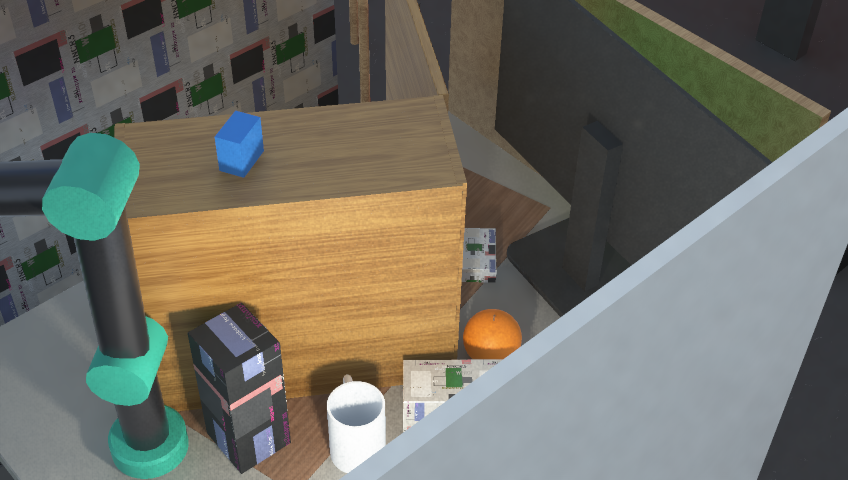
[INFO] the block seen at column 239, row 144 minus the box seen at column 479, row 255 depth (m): -0.41
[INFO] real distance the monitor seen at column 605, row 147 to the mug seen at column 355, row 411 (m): 0.47
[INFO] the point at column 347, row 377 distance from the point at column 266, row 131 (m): 0.33
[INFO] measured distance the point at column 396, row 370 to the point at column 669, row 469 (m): 0.38
